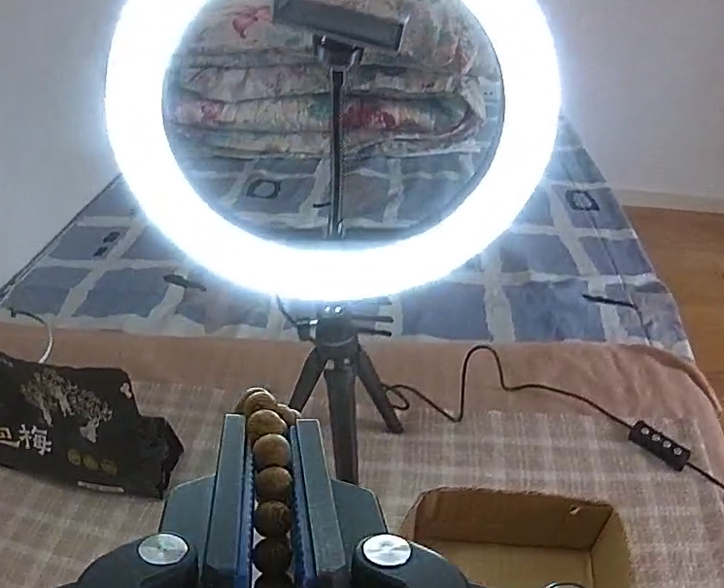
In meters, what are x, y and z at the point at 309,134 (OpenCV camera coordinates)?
(-0.102, -0.323, 1.185)

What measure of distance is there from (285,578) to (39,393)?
17.95 inches

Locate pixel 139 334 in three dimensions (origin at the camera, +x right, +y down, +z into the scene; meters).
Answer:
(-0.274, 0.052, 0.705)

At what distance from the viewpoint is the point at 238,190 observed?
1073mm

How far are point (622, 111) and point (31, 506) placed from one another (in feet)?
5.538

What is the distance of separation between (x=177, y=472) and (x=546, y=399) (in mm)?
379

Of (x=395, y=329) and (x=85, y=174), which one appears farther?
(x=85, y=174)

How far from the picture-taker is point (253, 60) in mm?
1096

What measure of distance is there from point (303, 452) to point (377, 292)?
0.300 meters

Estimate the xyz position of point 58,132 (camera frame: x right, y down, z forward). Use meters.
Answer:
(-0.546, -0.297, 0.963)

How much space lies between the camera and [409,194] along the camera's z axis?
1048 millimetres

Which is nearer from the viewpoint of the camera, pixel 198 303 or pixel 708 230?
pixel 198 303

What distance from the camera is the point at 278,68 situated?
3.641 ft

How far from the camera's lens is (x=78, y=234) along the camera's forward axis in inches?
38.16

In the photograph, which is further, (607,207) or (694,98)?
(694,98)

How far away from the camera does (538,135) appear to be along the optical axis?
0.328 metres

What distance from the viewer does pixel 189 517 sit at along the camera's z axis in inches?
3.37

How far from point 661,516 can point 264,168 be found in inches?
37.37

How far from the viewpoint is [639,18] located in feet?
4.614

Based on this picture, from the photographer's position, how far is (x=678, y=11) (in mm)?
1371

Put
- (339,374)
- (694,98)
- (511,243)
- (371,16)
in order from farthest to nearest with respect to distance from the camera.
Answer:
1. (694,98)
2. (511,243)
3. (339,374)
4. (371,16)

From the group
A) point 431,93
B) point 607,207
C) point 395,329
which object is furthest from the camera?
point 431,93

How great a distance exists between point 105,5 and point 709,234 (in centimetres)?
170.7
